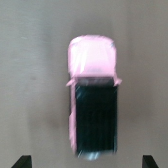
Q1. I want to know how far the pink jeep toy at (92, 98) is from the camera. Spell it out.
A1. seventeen centimetres

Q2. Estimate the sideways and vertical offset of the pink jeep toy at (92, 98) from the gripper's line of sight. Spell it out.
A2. right: zero centimetres, then up: five centimetres

